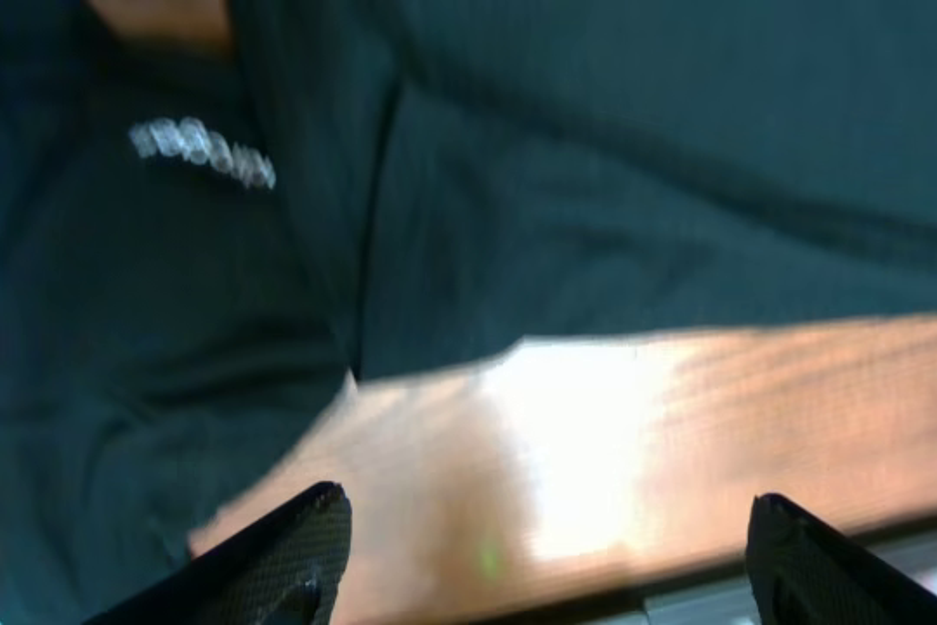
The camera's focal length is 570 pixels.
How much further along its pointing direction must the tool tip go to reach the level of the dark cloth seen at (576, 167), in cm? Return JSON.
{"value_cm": 15.2}
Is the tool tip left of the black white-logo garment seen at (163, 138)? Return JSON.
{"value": false}
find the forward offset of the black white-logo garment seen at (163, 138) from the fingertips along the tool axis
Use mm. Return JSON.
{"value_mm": 106}
